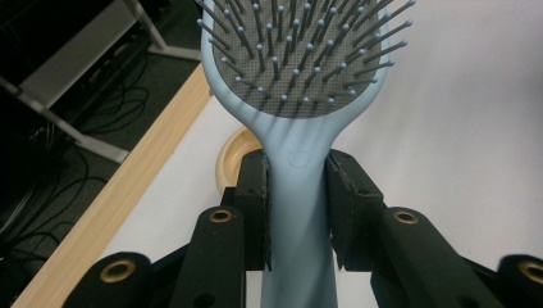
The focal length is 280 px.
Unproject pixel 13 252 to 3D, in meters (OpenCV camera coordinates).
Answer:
(-1.161, 0.441, 1.245)

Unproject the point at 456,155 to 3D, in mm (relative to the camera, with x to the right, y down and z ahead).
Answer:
(205, 2, 306)

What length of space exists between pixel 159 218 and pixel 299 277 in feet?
1.016

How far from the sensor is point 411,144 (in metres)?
0.325

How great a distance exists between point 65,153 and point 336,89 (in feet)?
5.979

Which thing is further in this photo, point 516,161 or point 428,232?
point 516,161

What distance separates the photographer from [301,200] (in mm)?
88

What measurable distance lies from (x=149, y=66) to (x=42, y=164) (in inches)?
33.32

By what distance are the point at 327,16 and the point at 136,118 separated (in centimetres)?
164.9

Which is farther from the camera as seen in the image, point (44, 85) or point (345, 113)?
point (44, 85)

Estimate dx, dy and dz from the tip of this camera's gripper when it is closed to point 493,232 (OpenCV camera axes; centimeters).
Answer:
(20.0, 6.7, 14.6)

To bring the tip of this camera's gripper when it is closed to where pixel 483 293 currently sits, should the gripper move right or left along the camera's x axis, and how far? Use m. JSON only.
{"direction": "right", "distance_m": 0.026}

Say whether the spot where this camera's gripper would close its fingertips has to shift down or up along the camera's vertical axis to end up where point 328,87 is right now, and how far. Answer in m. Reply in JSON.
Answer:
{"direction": "up", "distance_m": 0.028}

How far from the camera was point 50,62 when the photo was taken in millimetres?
1316

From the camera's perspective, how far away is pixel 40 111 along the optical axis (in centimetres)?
127.1

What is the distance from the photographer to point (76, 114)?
1.675m

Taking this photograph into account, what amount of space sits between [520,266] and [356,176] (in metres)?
0.038

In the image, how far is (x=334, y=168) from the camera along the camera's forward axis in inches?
3.29

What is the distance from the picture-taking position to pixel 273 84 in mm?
85

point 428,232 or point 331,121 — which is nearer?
point 428,232

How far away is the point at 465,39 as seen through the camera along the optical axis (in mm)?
385

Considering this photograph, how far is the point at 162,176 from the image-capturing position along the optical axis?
0.387 m

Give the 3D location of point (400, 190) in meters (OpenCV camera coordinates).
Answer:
(0.139, 0.040, 0.300)

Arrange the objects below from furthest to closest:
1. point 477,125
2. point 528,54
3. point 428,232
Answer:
1. point 528,54
2. point 477,125
3. point 428,232

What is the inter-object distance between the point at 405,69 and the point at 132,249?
428 millimetres

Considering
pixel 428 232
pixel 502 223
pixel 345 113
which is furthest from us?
pixel 502 223

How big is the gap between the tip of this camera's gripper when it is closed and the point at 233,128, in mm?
299
